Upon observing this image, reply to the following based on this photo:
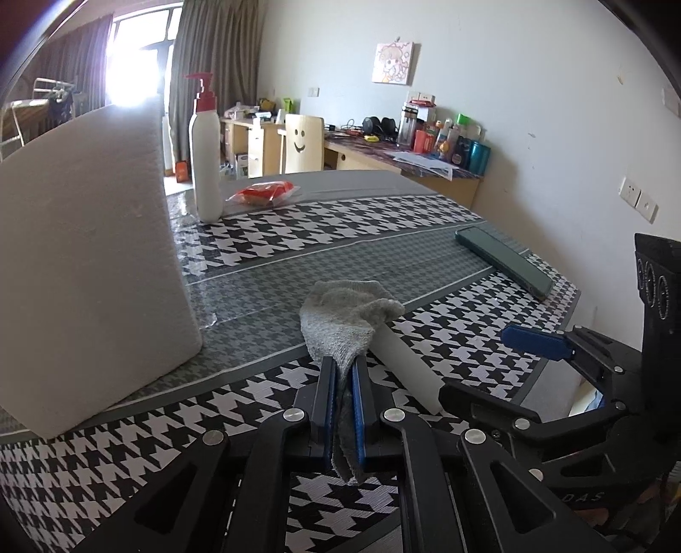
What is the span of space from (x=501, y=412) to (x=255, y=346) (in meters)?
0.157

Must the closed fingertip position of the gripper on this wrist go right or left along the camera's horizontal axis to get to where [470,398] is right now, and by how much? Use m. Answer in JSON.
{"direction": "right", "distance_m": 0.061}

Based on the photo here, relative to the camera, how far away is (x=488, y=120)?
83.9 centimetres

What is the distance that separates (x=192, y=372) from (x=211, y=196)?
22.8 cm

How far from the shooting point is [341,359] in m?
0.119

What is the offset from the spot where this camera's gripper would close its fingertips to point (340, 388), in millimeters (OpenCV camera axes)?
(-1, 6, -20)

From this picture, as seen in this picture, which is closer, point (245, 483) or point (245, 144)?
point (245, 483)

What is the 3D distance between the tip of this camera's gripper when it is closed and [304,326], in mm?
50

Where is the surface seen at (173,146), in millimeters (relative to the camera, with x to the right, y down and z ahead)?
(-2156, -1921, 2429)

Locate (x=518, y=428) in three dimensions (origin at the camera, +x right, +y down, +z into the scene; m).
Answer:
(0.072, 0.054, 0.080)

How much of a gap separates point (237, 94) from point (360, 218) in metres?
3.623

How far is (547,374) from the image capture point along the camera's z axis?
18.3cm

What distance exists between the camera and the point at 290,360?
17.1 centimetres

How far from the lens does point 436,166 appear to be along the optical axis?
82.3 centimetres

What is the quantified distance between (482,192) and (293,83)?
2.160 metres

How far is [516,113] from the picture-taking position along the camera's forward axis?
72.0 cm

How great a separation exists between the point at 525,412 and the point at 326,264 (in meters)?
0.216

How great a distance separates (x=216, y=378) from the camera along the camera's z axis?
150mm

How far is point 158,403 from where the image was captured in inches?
4.97

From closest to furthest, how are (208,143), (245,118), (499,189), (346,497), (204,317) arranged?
1. (346,497)
2. (204,317)
3. (208,143)
4. (499,189)
5. (245,118)

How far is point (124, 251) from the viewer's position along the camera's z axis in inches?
3.43

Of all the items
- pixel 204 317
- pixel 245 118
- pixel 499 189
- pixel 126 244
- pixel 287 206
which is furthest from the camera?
pixel 245 118

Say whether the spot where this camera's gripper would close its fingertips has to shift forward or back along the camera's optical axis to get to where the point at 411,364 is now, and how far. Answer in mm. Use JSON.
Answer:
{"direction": "forward", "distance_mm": 37}

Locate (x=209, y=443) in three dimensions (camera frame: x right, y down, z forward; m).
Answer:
(-0.039, 0.044, 0.061)

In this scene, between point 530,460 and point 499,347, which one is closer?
point 530,460

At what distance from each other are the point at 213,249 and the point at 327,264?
0.127 metres
